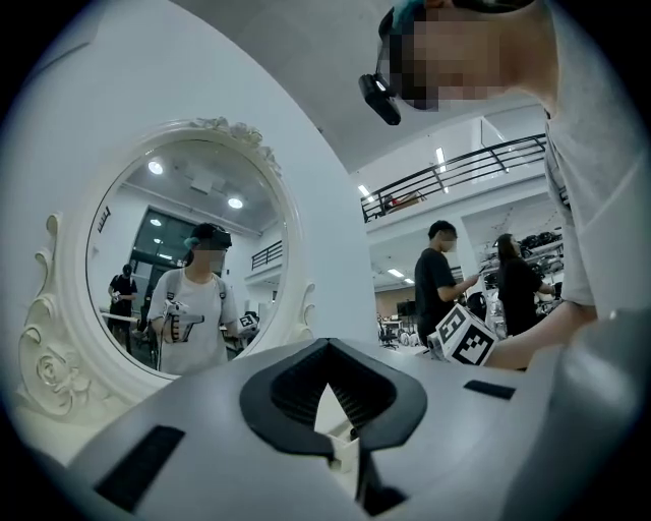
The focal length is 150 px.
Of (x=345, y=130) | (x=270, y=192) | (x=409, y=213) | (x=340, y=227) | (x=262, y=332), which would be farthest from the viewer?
(x=345, y=130)

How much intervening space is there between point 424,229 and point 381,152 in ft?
8.470

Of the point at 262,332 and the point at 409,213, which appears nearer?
the point at 262,332

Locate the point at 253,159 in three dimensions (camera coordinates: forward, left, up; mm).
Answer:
(394, 218, 312)

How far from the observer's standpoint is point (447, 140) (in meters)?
2.799

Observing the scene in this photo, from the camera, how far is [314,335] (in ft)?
1.373

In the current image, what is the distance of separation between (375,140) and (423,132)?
4.235ft

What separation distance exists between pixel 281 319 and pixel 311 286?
0.435 ft

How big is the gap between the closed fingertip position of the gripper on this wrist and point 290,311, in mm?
285

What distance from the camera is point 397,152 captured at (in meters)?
3.412

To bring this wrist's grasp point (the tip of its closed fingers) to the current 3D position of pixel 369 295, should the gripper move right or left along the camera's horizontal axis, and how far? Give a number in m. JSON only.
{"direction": "right", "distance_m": 0.247}

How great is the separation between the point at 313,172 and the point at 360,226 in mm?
499

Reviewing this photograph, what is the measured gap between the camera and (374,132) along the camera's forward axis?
3.150m

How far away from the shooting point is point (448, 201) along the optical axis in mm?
2147

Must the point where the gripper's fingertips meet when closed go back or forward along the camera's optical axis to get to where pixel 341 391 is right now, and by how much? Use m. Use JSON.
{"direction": "back", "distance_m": 0.027}

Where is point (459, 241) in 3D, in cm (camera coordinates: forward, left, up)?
(203.6, -218.9, 32.0)

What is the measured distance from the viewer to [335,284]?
57.1cm

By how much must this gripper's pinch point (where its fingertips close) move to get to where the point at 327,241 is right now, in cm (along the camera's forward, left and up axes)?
(48.2, 0.1, 12.9)

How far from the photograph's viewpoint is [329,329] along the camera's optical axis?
0.480 m

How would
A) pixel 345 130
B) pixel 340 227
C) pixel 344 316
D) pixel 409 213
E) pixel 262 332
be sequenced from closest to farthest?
pixel 262 332, pixel 344 316, pixel 340 227, pixel 409 213, pixel 345 130

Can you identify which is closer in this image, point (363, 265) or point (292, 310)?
point (292, 310)

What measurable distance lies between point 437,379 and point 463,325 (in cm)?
18.5

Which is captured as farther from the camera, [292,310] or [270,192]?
[270,192]

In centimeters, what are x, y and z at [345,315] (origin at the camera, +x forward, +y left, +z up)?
(57.8, -7.8, -21.4)

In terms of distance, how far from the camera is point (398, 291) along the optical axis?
618.4 centimetres

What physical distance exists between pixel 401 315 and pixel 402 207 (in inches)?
190.10

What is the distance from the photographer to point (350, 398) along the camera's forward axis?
2.91 inches
